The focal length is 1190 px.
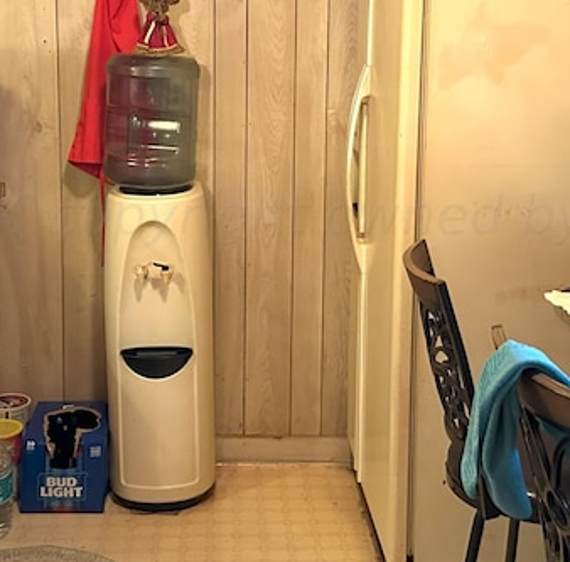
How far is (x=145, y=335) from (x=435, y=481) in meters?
0.97

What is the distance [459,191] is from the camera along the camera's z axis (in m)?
2.69

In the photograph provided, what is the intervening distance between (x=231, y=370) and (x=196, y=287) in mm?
498

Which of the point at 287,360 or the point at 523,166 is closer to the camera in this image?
the point at 523,166

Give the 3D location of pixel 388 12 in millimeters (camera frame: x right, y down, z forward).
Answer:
(245, -632, 2791)

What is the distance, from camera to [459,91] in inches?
104

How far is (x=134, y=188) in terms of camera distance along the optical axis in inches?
132

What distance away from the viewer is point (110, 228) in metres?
3.32

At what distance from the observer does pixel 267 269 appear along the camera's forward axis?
3.72m

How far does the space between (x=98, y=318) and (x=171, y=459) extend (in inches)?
21.7

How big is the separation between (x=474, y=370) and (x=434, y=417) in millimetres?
146

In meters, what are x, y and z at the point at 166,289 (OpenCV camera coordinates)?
(-0.33, 0.02, 3.35)

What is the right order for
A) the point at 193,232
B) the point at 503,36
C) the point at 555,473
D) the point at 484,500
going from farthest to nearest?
the point at 193,232, the point at 503,36, the point at 484,500, the point at 555,473

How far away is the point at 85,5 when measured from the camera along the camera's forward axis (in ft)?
11.5

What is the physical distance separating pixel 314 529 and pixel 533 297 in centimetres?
104

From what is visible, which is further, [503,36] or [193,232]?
[193,232]

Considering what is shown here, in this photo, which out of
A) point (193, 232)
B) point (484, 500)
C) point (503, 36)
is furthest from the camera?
point (193, 232)

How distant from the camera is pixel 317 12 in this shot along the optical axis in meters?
3.53

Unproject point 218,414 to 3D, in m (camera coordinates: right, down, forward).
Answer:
(-0.21, 0.42, 3.83)

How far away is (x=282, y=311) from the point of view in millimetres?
3758

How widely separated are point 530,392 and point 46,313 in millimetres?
2364

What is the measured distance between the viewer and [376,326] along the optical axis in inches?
119

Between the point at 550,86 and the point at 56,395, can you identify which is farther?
the point at 56,395
